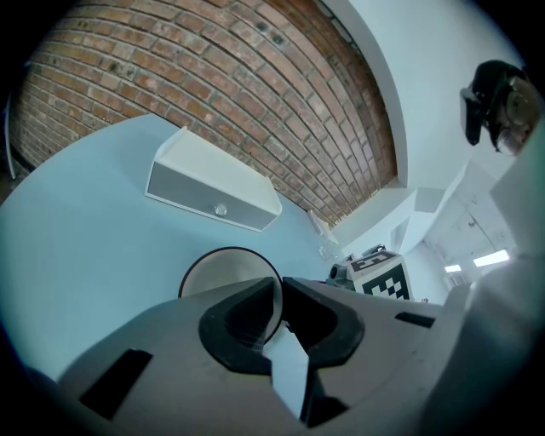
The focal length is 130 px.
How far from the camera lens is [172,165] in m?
0.14

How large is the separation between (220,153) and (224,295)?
0.27 m

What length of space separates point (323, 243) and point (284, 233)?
0.31 metres

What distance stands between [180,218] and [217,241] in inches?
2.83

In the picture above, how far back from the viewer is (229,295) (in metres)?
0.07

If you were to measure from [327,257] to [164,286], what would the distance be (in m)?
0.55

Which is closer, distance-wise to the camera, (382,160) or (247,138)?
(247,138)

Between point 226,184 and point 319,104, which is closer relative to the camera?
point 226,184

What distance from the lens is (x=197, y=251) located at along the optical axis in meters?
0.17

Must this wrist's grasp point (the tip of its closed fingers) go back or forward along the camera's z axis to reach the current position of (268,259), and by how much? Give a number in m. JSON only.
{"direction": "forward", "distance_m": 0.158}

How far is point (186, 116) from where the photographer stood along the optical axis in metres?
0.31

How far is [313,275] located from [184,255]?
33.7cm

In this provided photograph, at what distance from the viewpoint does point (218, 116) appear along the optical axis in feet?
1.13

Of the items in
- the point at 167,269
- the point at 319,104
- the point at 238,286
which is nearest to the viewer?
the point at 238,286

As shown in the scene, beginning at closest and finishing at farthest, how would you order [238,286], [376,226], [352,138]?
[238,286] < [352,138] < [376,226]

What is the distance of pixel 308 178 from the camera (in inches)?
23.95

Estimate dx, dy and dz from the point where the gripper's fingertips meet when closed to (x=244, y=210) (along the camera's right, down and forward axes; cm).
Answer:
(-6.3, -6.5, 12.6)

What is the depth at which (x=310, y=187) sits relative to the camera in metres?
0.65

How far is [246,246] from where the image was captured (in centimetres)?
24.6

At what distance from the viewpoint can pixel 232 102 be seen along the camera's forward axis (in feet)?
1.07

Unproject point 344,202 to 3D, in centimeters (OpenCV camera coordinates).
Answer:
(47.2, -9.8, 80.0)

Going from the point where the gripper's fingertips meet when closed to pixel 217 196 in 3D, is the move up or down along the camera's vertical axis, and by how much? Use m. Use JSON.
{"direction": "up", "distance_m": 0.086}

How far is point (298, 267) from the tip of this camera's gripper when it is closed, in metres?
0.24

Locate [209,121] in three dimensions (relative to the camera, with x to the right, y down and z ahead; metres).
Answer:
(-0.217, -0.322, 0.348)

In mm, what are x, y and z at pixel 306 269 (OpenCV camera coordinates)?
(91, 152, 347)

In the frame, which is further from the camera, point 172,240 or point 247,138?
point 247,138

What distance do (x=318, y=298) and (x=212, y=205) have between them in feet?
0.66
